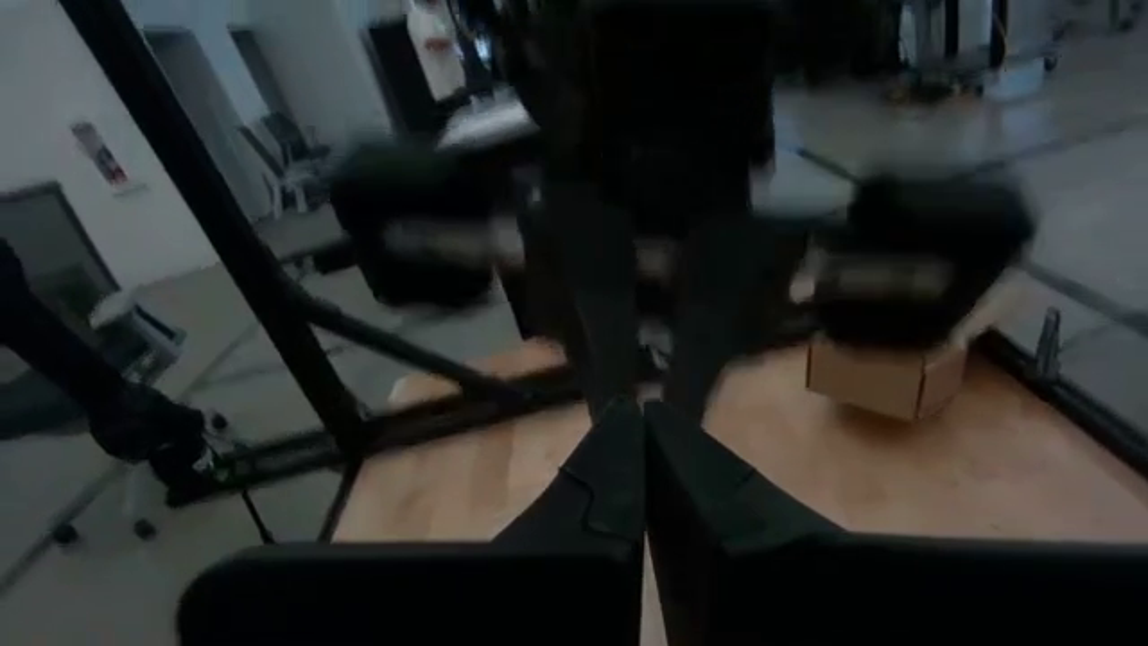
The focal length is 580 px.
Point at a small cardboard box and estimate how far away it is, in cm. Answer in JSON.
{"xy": [899, 384], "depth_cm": 49.6}
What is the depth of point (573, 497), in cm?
6.7
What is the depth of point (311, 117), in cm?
488.6
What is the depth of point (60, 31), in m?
3.958
